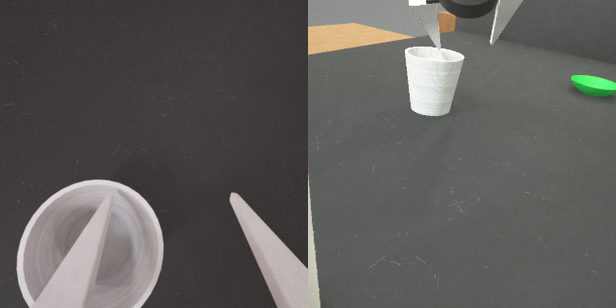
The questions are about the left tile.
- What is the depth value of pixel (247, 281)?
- Close to 21.6 cm.
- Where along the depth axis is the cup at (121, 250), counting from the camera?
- 20.0 cm from the camera.
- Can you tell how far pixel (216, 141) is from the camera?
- About 26.4 cm from the camera.
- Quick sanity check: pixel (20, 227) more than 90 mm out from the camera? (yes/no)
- Yes.
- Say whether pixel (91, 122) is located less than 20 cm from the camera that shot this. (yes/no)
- No.
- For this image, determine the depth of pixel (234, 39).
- Maybe 33.1 cm.
